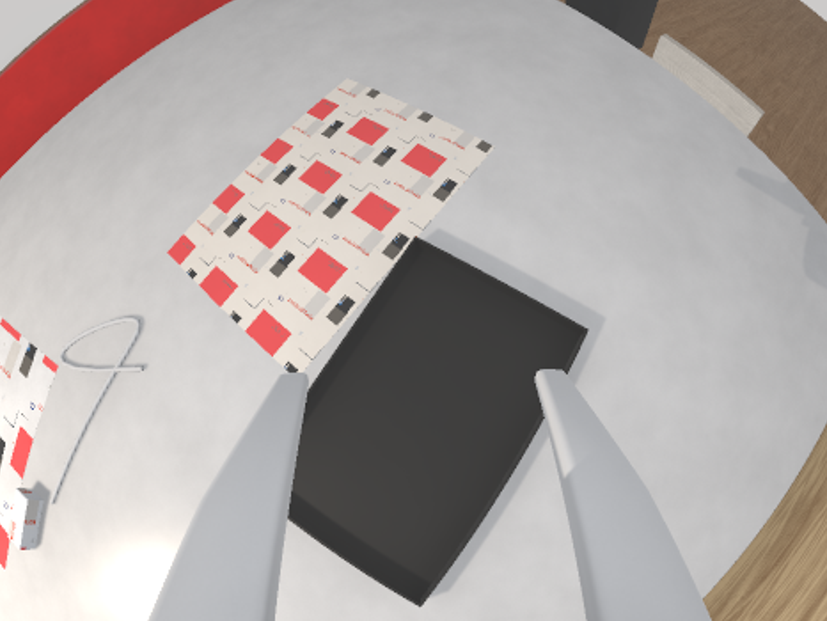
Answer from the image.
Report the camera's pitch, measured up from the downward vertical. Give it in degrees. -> 20 degrees.
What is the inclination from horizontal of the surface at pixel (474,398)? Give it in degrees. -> 0 degrees.
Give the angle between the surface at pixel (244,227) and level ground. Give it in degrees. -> 0 degrees.
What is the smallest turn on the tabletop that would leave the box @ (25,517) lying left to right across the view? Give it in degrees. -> 75 degrees.
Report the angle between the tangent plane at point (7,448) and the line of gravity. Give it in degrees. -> 90 degrees.
